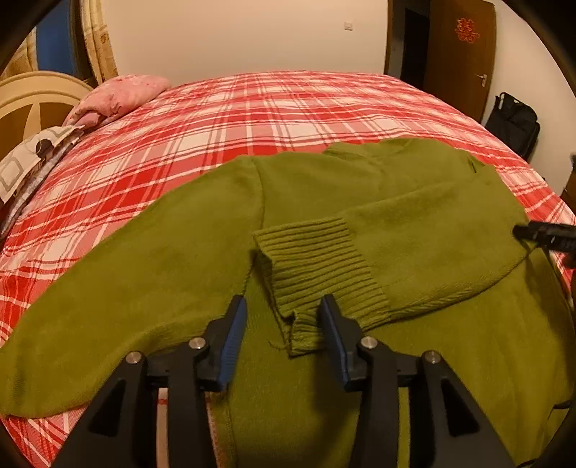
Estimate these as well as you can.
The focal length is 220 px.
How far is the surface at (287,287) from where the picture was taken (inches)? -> 4.7 in
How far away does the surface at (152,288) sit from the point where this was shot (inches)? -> 4.9 in
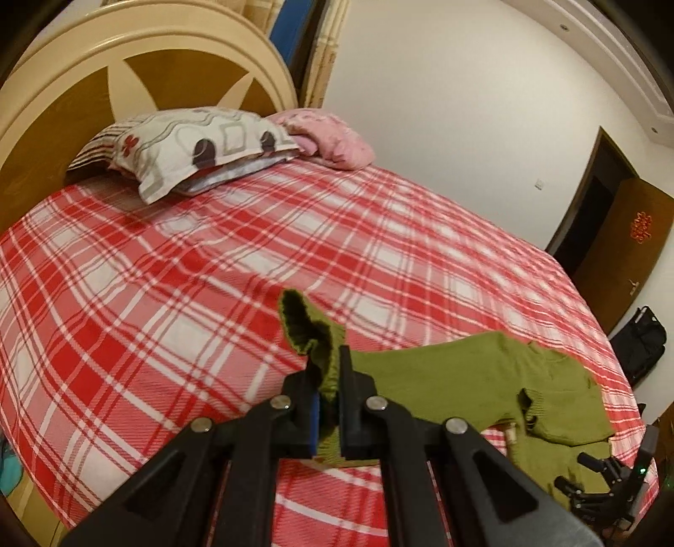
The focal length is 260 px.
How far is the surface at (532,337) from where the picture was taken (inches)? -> 16.6 in
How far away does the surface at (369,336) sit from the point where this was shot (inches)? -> 11.6 in
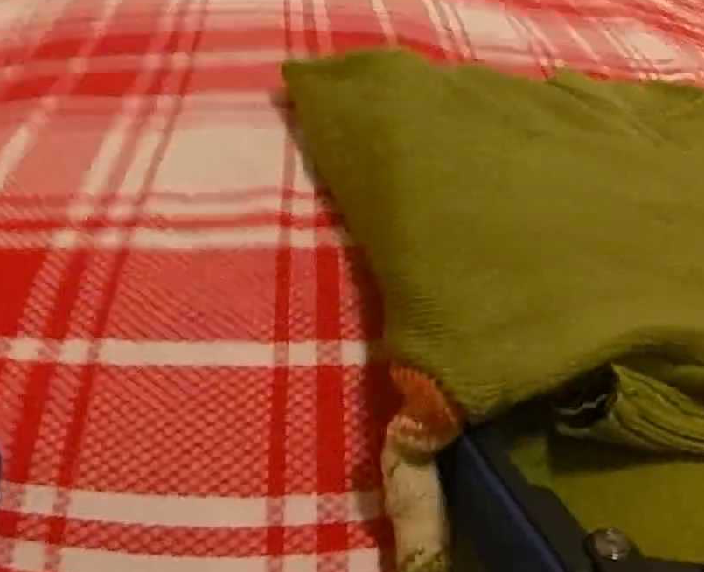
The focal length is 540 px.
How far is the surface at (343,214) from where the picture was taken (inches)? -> 6.6 in
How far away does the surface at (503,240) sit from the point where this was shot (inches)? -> 5.6 in
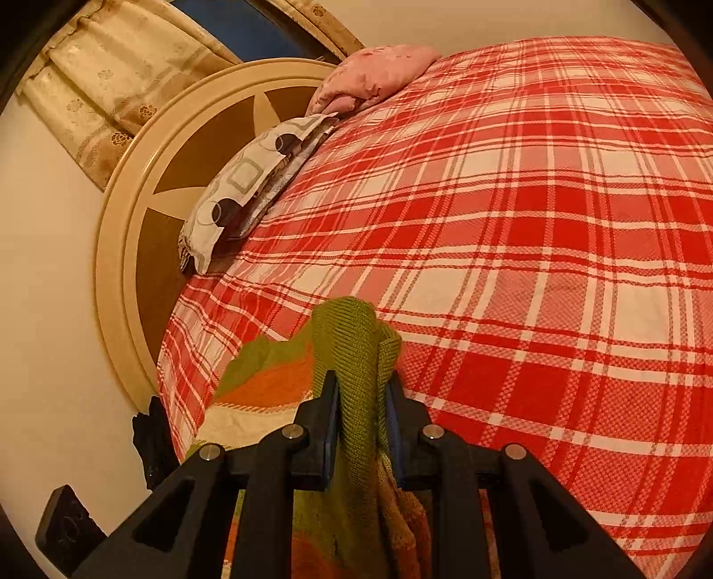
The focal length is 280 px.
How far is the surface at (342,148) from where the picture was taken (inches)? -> 22.0 in
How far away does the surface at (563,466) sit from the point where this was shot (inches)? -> 3.7 in
